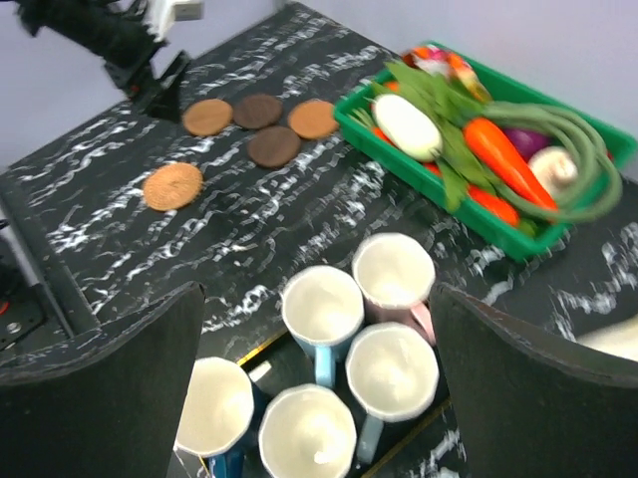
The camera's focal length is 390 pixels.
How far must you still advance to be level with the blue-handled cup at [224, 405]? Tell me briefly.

Roughly 0.041 m ahead of the tips.

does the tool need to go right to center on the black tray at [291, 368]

No.

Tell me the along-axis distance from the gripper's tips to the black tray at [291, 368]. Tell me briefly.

Close to 0.108 m.

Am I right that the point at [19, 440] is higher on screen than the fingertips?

No.

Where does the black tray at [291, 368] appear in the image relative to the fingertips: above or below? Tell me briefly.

In the image, the black tray at [291, 368] is below the fingertips.

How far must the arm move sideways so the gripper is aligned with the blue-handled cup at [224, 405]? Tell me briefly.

Roughly 0.093 m to the left.

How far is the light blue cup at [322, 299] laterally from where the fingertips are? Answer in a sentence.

My estimate is 0.002 m to the right.

